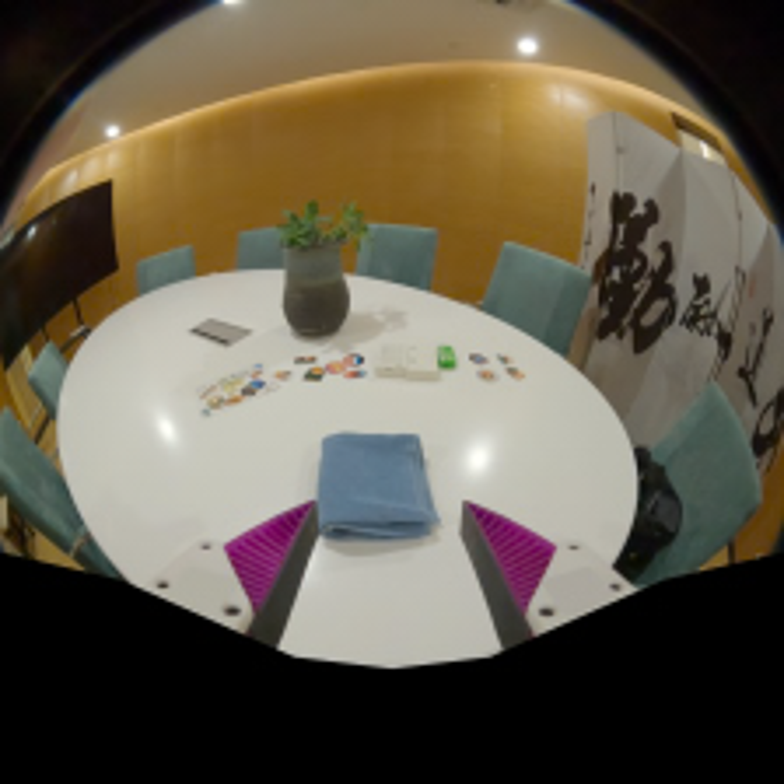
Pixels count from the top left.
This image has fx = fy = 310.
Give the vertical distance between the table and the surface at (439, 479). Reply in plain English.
The surface at (439, 479) is 0 millimetres above the table.
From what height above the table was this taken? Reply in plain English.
The lens's height over the table is 423 millimetres.
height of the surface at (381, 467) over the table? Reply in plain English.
Relative to the table, the height of the surface at (381, 467) is 43 millimetres.
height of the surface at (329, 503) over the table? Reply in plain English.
Relative to the table, the height of the surface at (329, 503) is 51 millimetres.
